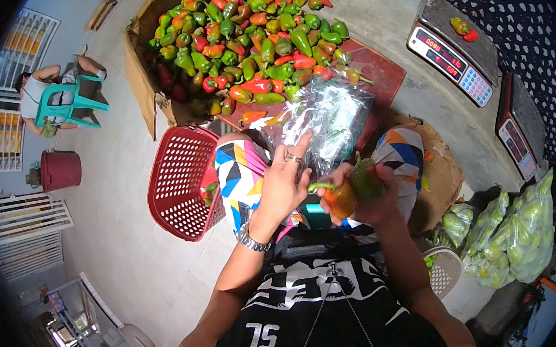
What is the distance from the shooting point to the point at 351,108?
19.48 inches

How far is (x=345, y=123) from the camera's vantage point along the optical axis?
19.68 inches

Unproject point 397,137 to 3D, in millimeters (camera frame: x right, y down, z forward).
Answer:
(258, -78, 377)

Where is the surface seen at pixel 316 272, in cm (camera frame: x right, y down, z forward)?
(6.2, 16.4, 29.7)

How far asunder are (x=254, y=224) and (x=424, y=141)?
0.734 m

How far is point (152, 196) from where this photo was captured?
0.718 m

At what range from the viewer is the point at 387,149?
15.57 inches

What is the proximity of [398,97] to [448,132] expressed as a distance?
0.254m

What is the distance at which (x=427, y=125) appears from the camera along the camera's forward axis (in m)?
0.616

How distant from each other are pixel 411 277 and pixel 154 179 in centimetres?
88.4

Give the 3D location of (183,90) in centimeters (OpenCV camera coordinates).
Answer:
(-29.0, -24.9, 52.4)

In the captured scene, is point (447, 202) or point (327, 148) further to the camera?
point (447, 202)

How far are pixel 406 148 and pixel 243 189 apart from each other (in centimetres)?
36.9

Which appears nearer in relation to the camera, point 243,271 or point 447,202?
point 243,271

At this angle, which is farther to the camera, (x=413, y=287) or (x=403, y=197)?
(x=403, y=197)

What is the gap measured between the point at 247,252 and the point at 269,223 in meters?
0.075

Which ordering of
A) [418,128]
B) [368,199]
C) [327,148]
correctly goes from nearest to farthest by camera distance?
[368,199]
[327,148]
[418,128]

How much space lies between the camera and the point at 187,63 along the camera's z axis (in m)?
0.464

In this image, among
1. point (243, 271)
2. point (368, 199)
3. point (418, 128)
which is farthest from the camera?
point (418, 128)

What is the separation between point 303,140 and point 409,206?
0.957ft

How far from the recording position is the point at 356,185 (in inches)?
11.52

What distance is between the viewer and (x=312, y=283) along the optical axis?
0.899ft

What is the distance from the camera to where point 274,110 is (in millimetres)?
559
